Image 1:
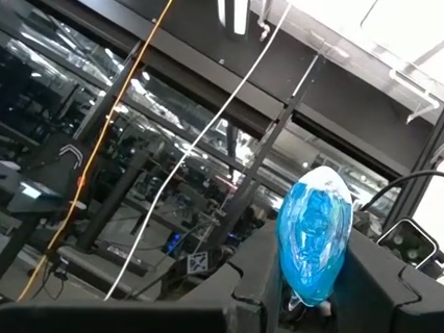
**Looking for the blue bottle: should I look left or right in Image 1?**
Right

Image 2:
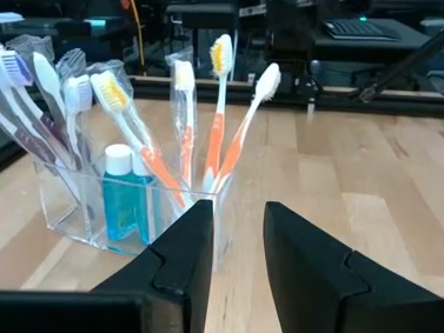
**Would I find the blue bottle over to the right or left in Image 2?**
Left

